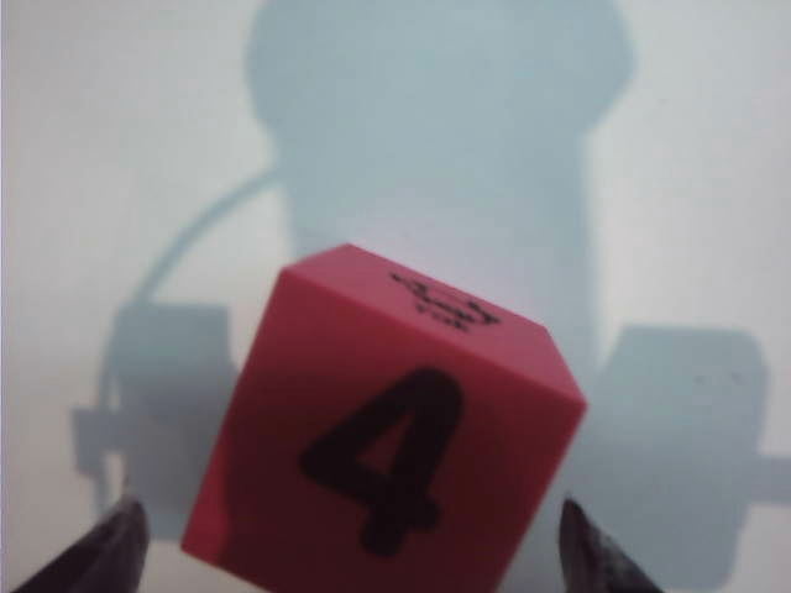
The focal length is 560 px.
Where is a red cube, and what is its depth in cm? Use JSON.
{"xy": [404, 414], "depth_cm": 8.7}
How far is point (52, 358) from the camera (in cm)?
14.8
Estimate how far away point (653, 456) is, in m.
0.133
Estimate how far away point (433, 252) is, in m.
0.132
